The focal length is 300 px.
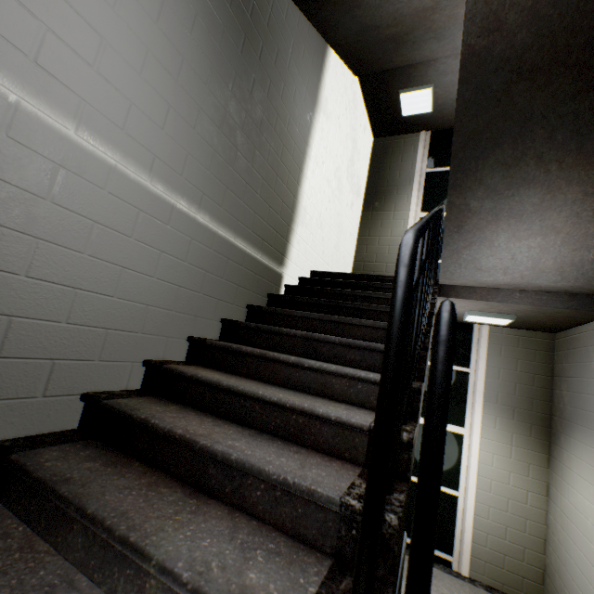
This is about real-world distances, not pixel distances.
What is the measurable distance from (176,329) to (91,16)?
5.31ft

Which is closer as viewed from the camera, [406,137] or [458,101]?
[458,101]

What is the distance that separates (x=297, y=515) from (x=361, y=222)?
17.4ft

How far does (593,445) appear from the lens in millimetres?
2869

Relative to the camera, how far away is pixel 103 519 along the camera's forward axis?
867mm

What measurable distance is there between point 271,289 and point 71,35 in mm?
2139

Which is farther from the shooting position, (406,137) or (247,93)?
(406,137)

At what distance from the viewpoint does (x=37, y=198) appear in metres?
1.24

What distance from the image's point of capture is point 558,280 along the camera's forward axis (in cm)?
266

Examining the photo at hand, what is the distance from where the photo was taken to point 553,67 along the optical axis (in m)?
1.72

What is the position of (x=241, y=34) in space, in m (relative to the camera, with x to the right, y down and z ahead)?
(-0.42, -1.98, 2.25)

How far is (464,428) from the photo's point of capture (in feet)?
14.5

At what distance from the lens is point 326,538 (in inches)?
35.8

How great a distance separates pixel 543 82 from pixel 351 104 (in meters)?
3.37

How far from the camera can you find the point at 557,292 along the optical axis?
9.56 feet

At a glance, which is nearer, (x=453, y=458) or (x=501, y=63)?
(x=501, y=63)

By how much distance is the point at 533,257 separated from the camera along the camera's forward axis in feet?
8.50

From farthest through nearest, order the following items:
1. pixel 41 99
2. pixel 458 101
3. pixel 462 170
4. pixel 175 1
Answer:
pixel 462 170 > pixel 458 101 > pixel 175 1 > pixel 41 99

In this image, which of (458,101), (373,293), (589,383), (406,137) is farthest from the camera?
(406,137)

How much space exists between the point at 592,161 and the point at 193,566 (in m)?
2.98

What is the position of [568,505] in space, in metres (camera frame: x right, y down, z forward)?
(2.95, 2.26, 3.22)

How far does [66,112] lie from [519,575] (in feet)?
20.4

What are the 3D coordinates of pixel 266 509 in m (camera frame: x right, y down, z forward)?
(-0.10, 0.72, 1.00)
